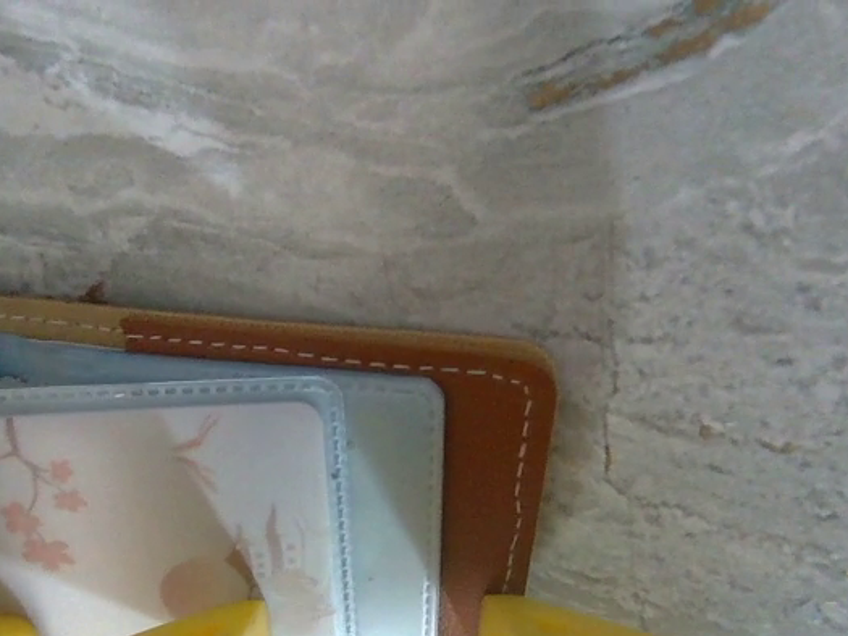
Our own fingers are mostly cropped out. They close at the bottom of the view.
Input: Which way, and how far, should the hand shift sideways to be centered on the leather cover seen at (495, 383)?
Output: 1.4 cm to the right.
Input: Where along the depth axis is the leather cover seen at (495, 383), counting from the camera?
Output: Approx. 7.6 cm.
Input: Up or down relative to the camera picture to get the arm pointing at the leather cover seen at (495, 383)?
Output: Up.
